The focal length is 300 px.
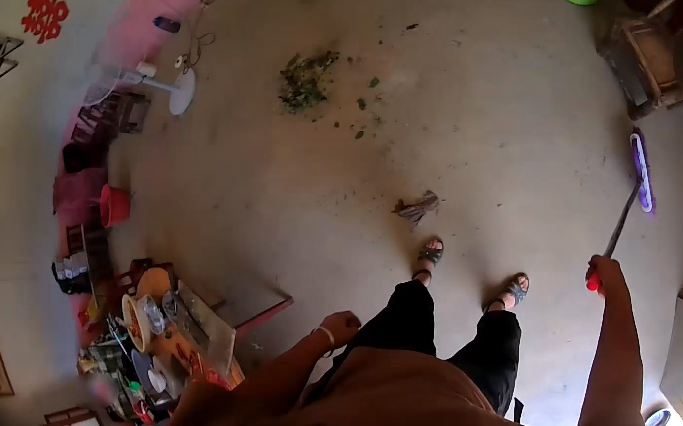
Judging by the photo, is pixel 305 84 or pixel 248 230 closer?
pixel 305 84

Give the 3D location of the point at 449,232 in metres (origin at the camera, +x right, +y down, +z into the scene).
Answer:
(0.446, 0.082, 1.207)

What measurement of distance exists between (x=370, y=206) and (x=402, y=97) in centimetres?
52.6

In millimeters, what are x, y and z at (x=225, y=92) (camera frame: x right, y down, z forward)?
(-854, -828, 1919)

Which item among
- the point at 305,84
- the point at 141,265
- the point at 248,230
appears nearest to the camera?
the point at 305,84

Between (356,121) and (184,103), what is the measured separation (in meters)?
1.564

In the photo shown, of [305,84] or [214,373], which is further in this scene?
[305,84]

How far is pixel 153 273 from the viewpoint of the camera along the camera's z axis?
1.299 metres

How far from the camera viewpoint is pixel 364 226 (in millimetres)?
1397

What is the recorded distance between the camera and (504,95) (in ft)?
3.649

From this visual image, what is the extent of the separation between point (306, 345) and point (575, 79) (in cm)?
141.4

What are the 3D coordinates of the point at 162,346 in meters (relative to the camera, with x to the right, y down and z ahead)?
(-0.931, 0.667, 1.227)

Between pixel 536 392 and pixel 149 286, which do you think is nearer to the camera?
pixel 536 392

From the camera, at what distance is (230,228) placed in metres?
1.816

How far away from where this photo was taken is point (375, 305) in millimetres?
1351

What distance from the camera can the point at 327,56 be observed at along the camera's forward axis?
4.917 feet

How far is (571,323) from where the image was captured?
94.3 centimetres

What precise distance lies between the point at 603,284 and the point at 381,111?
1.187 m

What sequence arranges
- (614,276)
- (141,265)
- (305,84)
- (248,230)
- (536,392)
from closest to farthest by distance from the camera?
1. (614,276)
2. (536,392)
3. (305,84)
4. (248,230)
5. (141,265)

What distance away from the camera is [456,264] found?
1168 mm

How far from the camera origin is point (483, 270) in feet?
3.678

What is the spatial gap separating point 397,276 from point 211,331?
825 millimetres

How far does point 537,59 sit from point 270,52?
1546 millimetres
